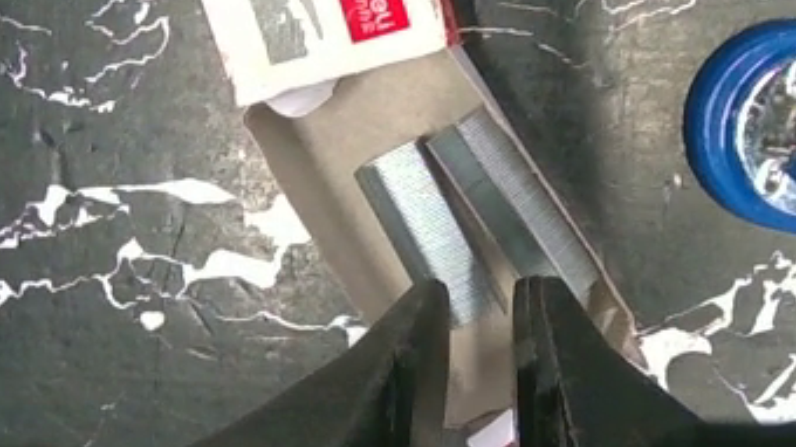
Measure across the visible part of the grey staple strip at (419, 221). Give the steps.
Real size: about 3.3 cm
Edge pixels: (384, 156), (474, 320)
Size in the image = sqrt((474 - 384)^2 + (320 - 156)^2) = 187 px
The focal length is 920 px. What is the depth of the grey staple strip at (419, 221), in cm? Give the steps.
Distance = focal length * real size / size in the image = 920 * 3.3 / 187 = 16.2 cm
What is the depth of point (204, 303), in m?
0.176
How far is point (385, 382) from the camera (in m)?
0.095
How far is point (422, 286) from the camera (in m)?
0.135
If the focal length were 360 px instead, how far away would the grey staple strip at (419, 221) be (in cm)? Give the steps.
Distance = focal length * real size / size in the image = 360 * 3.3 / 187 = 6.4 cm
